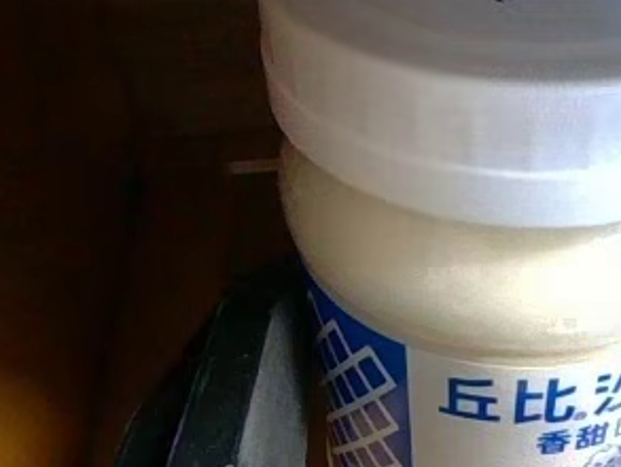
Can you tell how far the spot at x=422, y=289 is from the camera? [millimetres]
approximately 74 mm

Could you check which is nearer to the camera, the spot at x=335, y=340 or the spot at x=488, y=64?
the spot at x=488, y=64

Measure how far the spot at x=335, y=340 and the spot at x=575, y=381 are from each other. [millimetres]
approximately 25 mm

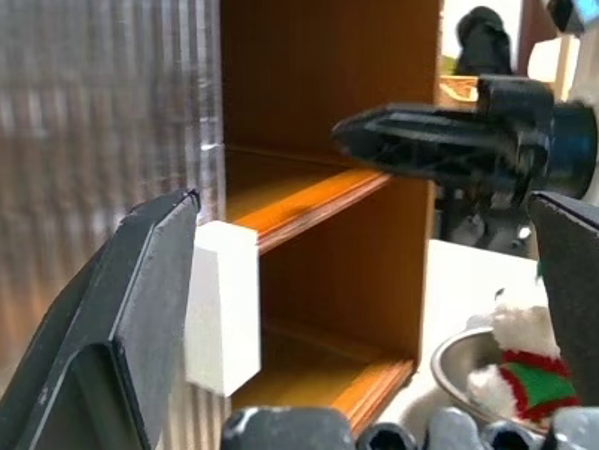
Can you tell how far the spot at x=495, y=395 is from the camera? [millimetres]
approximately 393 mm

Could you check which is nearer to the camera, the spot at x=64, y=419 or the spot at x=522, y=413?
the spot at x=64, y=419

Measure how far the spot at x=139, y=419 and the spot at x=64, y=419 are from each other. [millimetres]
approximately 11 mm

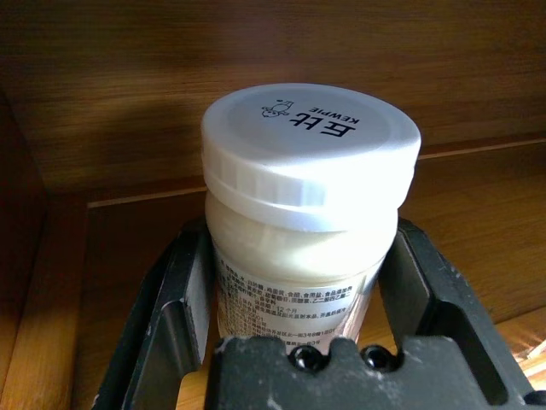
Can you tell how far the spot at x=67, y=168 is from the camera? [millimetres]
approximately 194 mm

Could you check which is nearer to the camera, the spot at x=232, y=120 or the spot at x=75, y=219?
the spot at x=232, y=120

Measure how far the spot at x=252, y=237 and the spot at x=232, y=120 are from each other. [millimetres]
approximately 28 mm

